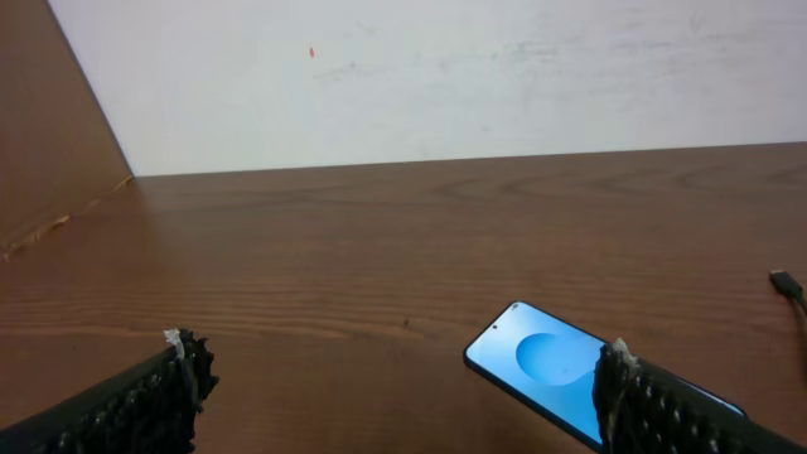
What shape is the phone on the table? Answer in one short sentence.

The phone is a flat rectangle with rounded corners.

How far sideways must you move the gripper to be aligned with the phone at pixel column 547, row 366? I need it in cm. A rough figure will do.

right 10 cm

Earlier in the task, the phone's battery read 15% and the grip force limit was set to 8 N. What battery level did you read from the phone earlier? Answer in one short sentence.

The phone's battery read 15%.

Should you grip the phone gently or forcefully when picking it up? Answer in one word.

Gently

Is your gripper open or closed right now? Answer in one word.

Open

